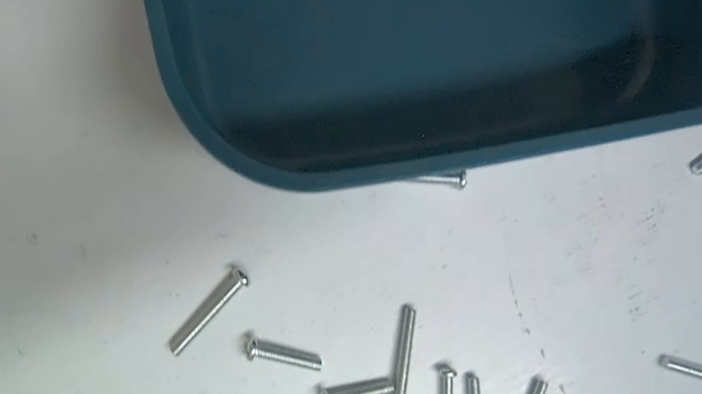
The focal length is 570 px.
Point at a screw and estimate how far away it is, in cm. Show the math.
Position in the image: (234, 280)
Edge pixels: (168, 347), (241, 271)
Apparent size = √((241 - 168)² + (347 - 271)²) = 105 px
Real size ≈ 4.3 cm
Depth = focal length · real size / apparent size = 570 · 4.3 / 105 = 23.3 cm
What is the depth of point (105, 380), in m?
0.238
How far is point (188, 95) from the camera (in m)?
0.185
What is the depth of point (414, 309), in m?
0.259
